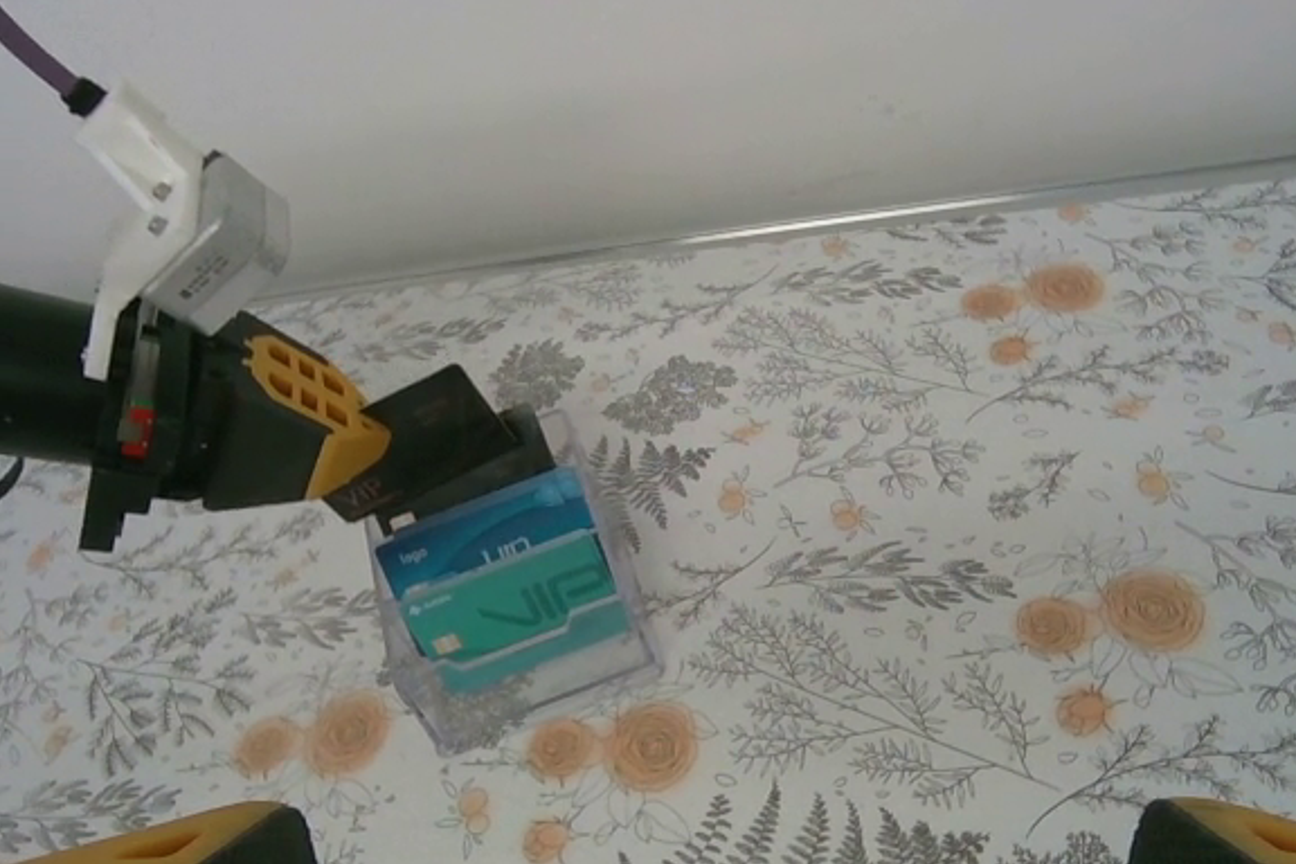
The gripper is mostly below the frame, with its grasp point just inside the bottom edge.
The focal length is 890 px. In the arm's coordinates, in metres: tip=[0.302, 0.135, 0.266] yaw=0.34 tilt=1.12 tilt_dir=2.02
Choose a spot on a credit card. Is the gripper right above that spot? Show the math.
Credit card: at (543, 509)
Where the gripper would land: below the picture
Gap right in the picture ≈ -0.123 m
Gap up in the picture ≈ 0.213 m
Picture right, in the arm's axes = (cos(yaw), sin(yaw)) = (cos(0.34), sin(0.34)) = (0.943, 0.333)
Picture up, in the arm's axes = (-sin(yaw), cos(yaw)) = (-0.333, 0.943)
Move = gap right × picture right + gap up × picture up = -0.123 × (0.943, 0.333) + 0.213 × (-0.333, 0.943) = (-0.187, 0.160) m
Goal = tip + move = (0.302, 0.135) + (-0.187, 0.160) = (0.115, 0.295) m
Distance to move = √((-0.187)² + 0.160²) = 0.246 m
Lined up (within 0.02 m)? 0.246 ≥ 0.02, so no
